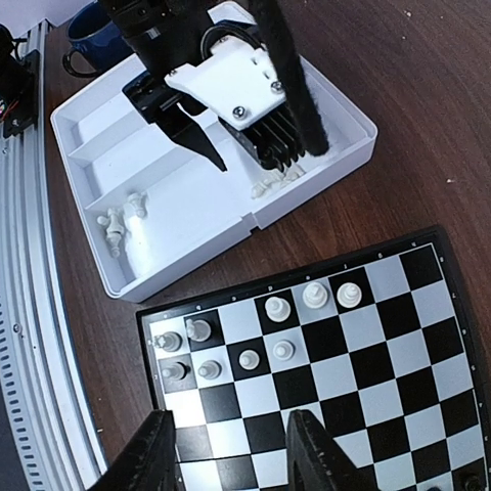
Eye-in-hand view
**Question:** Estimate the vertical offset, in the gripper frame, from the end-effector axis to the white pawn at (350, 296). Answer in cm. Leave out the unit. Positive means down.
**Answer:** 5.2

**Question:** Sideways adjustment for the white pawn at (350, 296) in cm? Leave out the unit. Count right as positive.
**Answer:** 9.4

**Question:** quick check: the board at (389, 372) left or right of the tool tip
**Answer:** right

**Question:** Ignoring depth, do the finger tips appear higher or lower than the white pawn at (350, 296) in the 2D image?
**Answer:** lower

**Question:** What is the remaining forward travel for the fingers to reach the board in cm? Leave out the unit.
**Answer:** 11.5

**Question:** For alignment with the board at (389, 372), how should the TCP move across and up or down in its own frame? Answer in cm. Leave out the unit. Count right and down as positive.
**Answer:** 12.6, 10.1

